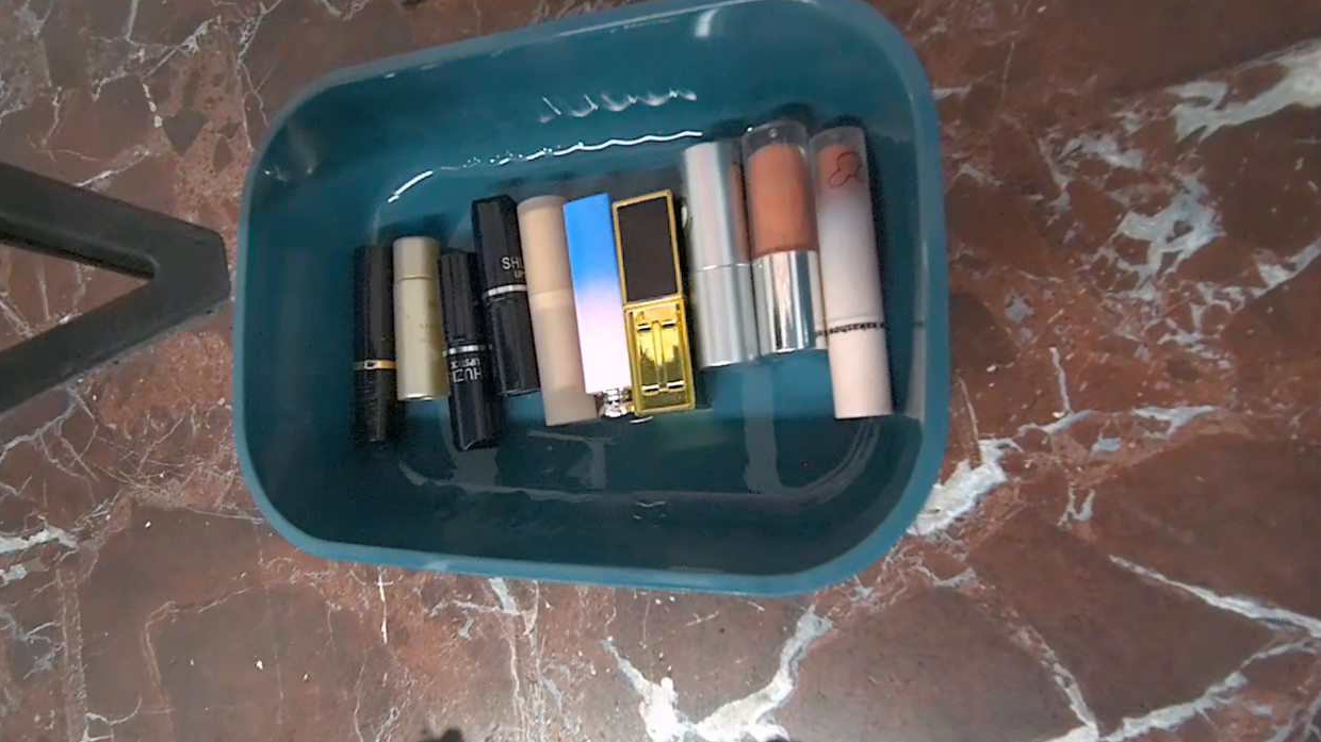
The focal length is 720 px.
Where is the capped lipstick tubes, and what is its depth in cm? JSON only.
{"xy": [597, 293], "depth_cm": 27.1}
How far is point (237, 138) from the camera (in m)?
0.370
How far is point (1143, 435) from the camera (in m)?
0.225
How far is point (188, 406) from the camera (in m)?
0.372
